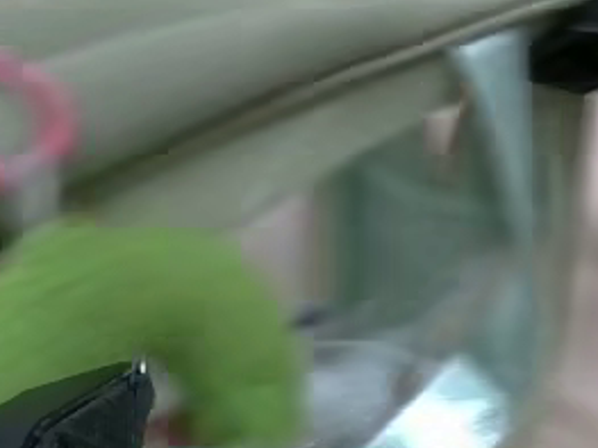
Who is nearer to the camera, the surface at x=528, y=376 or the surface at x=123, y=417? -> surface at x=123, y=417
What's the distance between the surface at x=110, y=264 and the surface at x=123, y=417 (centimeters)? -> 3.7
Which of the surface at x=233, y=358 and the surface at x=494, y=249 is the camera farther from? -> surface at x=494, y=249
